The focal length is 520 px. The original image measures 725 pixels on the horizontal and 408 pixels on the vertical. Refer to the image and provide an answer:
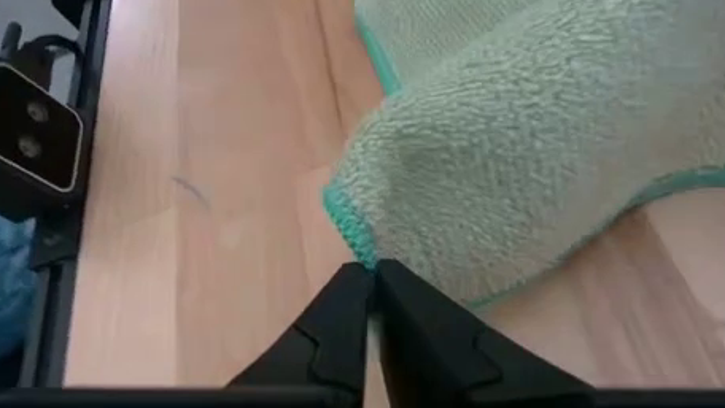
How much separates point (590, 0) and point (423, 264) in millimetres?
81

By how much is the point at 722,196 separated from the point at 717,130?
17 millimetres

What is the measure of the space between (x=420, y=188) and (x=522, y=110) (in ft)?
0.101

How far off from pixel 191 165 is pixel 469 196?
11.7 centimetres

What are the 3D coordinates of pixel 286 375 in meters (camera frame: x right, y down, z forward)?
(-0.009, 0.020, 0.061)

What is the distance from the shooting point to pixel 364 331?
7.6 centimetres

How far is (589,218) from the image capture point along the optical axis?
13.5 centimetres

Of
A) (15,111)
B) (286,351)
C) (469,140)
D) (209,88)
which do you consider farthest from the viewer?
(209,88)

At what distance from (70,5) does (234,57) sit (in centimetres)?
14.6

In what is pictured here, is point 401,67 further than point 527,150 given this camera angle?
Yes

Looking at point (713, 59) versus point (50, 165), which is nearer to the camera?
point (713, 59)

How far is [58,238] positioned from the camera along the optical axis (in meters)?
0.195

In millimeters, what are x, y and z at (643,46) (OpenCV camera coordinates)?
(68, -38, 130)

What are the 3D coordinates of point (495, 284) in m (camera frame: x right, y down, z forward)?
(0.033, 0.020, 0.133)

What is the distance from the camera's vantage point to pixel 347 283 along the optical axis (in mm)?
93

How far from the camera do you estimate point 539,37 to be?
13.5 centimetres

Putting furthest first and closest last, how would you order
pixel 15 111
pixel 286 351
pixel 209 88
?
pixel 209 88, pixel 15 111, pixel 286 351

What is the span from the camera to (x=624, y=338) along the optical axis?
13.4 centimetres

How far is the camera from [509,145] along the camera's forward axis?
12.6cm

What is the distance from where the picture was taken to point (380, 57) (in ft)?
0.615

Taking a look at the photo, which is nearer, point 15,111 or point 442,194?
point 442,194

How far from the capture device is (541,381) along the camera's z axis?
6.1cm

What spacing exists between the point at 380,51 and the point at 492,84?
2.72 inches
